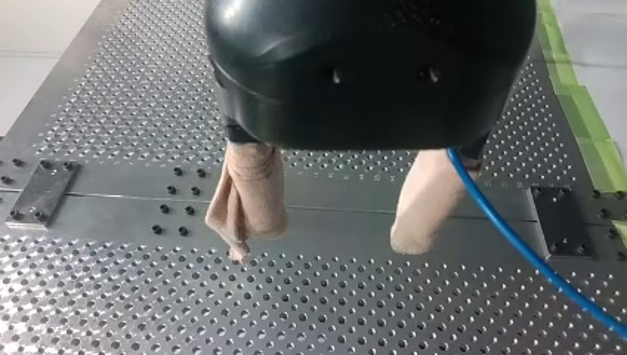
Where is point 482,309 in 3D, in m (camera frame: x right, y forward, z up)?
(0.170, 0.468, -0.123)

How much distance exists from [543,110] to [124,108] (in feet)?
2.007

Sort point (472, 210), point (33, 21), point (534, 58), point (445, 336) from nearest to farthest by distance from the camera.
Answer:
1. point (445, 336)
2. point (472, 210)
3. point (534, 58)
4. point (33, 21)

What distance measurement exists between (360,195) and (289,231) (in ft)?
0.334

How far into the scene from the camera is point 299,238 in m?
0.519

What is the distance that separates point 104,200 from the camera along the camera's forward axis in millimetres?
552

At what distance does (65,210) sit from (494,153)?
0.549 meters

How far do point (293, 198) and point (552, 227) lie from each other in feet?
1.006

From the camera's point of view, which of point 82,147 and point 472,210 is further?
point 82,147

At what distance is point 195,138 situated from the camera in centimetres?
62.2

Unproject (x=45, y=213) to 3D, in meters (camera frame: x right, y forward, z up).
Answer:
(-0.322, 0.532, -0.026)

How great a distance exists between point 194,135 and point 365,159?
0.787 ft

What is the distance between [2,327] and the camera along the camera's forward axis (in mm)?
450

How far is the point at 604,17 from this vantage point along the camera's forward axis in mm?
825

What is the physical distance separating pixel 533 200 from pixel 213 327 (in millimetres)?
401

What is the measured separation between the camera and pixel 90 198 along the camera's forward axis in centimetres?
55.3

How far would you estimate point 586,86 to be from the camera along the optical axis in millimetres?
697

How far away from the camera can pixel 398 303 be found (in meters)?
0.470

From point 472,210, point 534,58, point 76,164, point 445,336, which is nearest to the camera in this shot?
point 445,336

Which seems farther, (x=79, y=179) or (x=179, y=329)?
(x=79, y=179)

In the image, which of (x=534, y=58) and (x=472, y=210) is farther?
(x=534, y=58)

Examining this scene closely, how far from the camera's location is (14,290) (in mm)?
476

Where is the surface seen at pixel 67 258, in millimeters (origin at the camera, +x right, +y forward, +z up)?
(-279, 501, -74)
